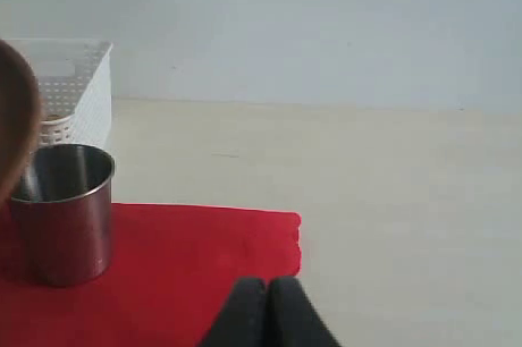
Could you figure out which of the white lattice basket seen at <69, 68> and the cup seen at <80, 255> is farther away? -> The white lattice basket
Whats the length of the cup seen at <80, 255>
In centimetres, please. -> 10.2 cm
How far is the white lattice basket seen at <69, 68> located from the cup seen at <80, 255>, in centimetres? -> 30.8 cm
